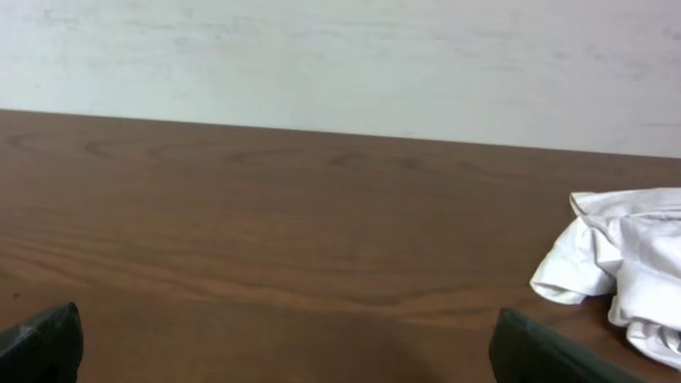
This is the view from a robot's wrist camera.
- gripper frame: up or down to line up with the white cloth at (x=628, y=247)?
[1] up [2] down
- [2] down
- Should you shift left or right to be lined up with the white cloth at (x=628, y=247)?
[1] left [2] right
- [2] right
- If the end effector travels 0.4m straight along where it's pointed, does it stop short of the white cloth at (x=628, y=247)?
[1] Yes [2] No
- [2] No
